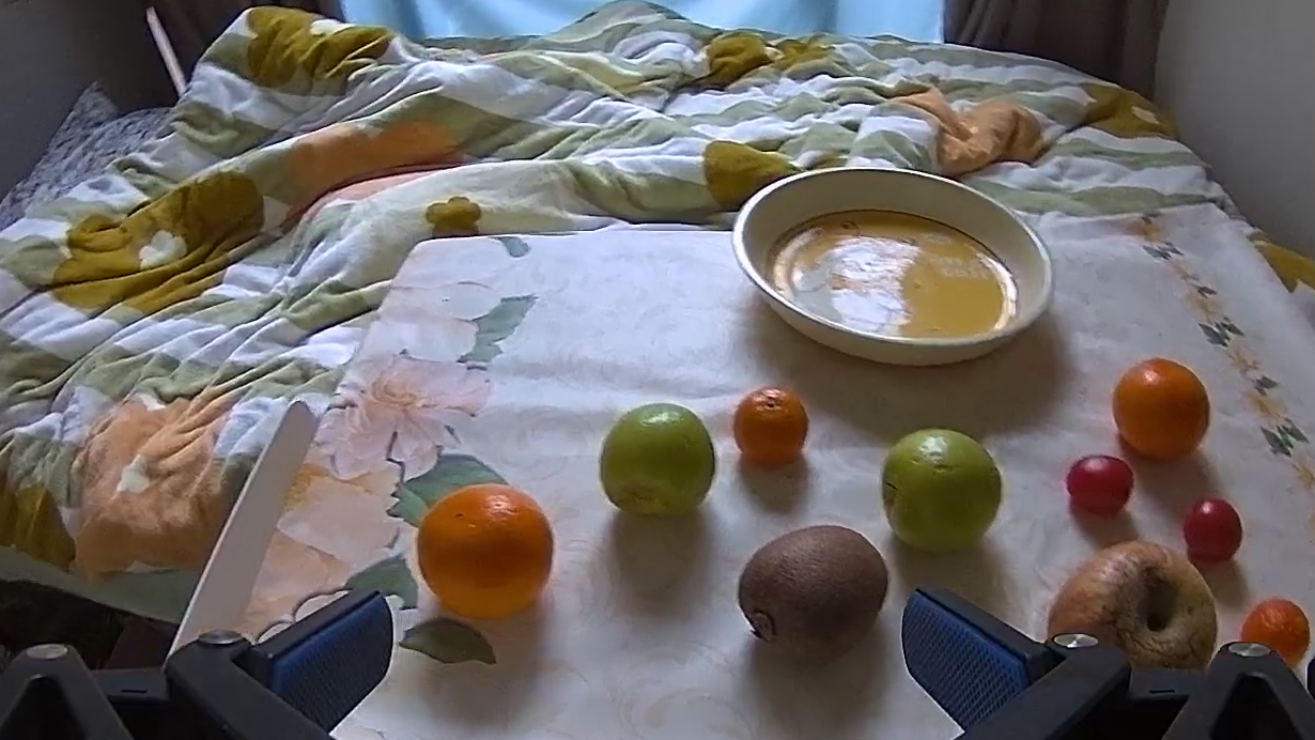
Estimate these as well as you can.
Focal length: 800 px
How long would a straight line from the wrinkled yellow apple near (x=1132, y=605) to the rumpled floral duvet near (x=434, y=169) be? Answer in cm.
Best guess: 94.8 cm.
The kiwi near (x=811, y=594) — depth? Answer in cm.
It's 28.5 cm away.
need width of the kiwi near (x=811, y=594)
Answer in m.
My estimate is 0.054 m.
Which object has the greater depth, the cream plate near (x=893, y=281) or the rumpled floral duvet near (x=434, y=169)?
The farther one is the rumpled floral duvet.
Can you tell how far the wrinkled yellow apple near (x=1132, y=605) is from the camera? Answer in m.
Close to 0.243 m.
